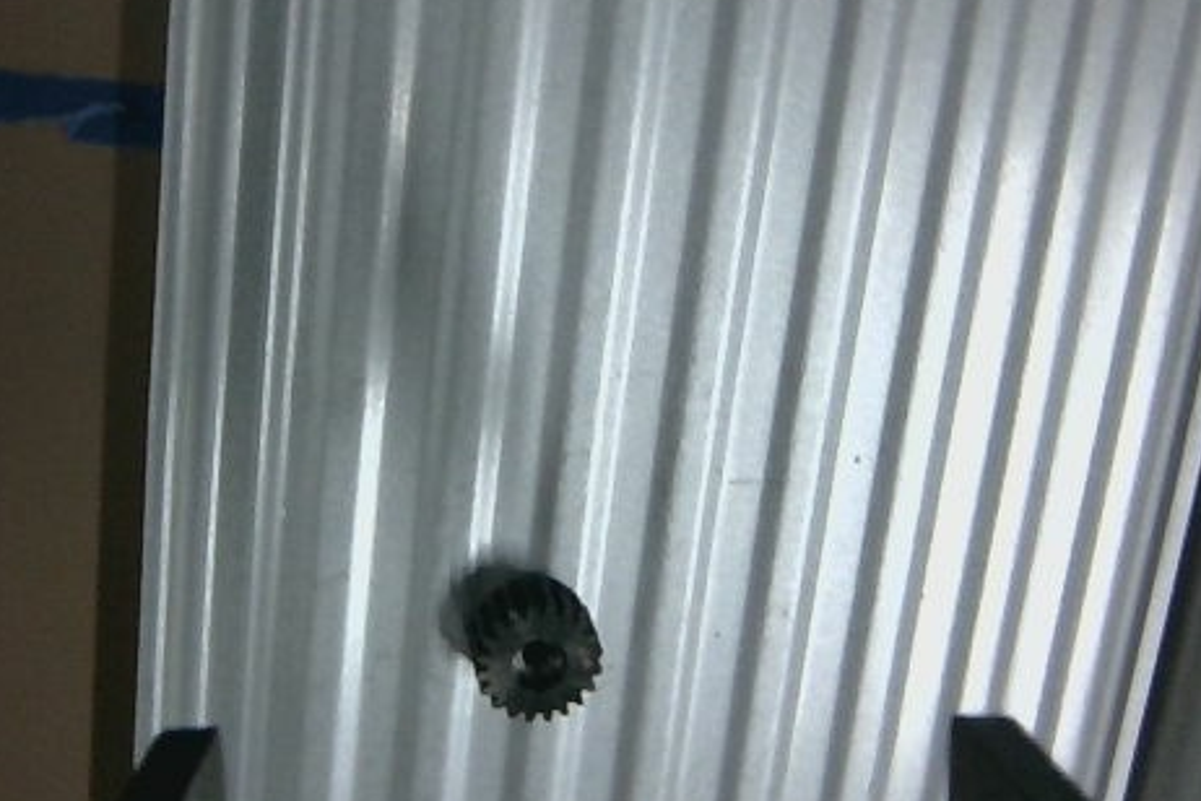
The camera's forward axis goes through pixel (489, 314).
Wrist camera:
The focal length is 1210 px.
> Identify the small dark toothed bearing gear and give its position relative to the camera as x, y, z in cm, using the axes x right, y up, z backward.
[0.7, -5.4, -20.1]
